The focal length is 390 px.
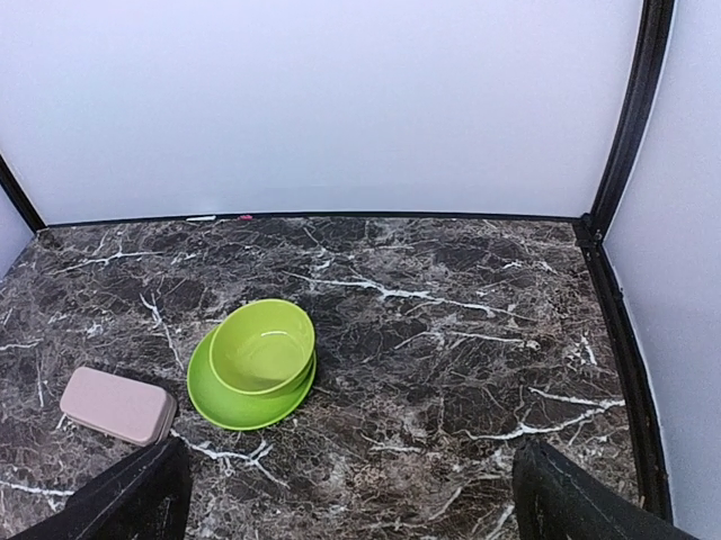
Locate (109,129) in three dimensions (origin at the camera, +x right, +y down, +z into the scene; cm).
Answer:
(-41.0, -24.1, 54.2)

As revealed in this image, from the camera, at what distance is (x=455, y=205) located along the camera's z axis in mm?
580

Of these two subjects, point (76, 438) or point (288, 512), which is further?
point (76, 438)

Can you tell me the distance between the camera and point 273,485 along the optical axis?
0.330 metres

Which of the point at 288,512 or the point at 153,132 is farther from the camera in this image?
the point at 153,132

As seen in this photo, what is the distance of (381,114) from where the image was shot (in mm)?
488

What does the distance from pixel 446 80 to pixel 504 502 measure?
478 millimetres

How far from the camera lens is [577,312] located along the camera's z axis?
0.421 m

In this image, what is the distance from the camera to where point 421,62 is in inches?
16.81

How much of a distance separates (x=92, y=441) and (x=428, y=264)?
0.488m

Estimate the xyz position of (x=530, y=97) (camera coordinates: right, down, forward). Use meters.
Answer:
(0.236, -0.228, 0.434)

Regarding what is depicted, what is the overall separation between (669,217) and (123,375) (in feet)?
2.387

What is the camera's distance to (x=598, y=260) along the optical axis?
19.18 inches

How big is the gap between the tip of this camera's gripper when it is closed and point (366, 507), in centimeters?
27.1

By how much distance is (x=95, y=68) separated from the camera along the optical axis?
0.457m

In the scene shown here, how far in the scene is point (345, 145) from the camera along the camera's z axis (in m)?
0.532

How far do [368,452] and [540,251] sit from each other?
1.159ft

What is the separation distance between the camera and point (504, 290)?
1.507 ft

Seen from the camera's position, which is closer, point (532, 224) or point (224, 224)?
point (532, 224)

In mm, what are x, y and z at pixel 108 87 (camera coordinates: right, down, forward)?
(-383, -292, 483)

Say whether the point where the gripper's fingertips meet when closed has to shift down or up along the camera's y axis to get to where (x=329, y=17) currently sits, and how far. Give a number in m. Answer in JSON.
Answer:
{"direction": "up", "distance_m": 0.359}

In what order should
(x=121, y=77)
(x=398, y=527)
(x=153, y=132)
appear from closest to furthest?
(x=398, y=527)
(x=121, y=77)
(x=153, y=132)

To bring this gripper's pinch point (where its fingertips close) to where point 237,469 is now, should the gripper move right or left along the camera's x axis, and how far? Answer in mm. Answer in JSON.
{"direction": "left", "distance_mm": 114}

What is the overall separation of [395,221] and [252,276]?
0.223 m

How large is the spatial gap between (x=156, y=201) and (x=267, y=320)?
0.398 m

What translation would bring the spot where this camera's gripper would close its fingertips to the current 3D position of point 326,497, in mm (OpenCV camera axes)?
(-23, 160, 225)

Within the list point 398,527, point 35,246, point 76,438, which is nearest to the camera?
point 398,527
